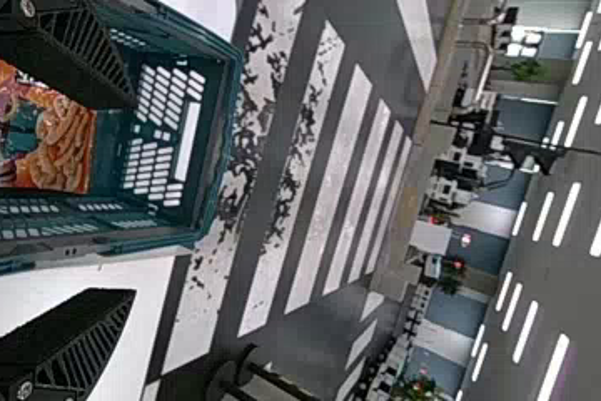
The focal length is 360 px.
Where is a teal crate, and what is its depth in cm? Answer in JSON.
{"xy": [144, 211], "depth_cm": 43.4}
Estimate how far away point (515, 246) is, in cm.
1130.0
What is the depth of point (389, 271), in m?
6.551
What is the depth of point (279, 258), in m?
2.788
